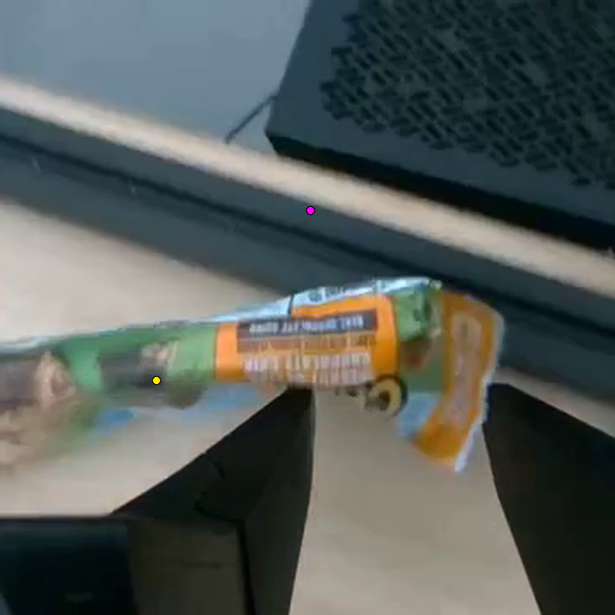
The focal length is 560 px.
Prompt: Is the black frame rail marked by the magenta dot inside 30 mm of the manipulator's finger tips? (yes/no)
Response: No.

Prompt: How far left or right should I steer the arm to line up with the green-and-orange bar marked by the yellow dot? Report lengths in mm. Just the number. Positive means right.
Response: -45

